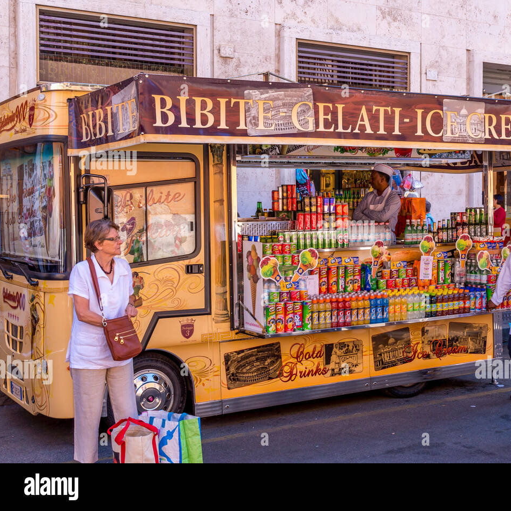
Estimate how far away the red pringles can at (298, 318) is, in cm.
631.2
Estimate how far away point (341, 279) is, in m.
6.781
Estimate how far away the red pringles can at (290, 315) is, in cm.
624.6
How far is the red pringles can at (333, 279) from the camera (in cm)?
673.8
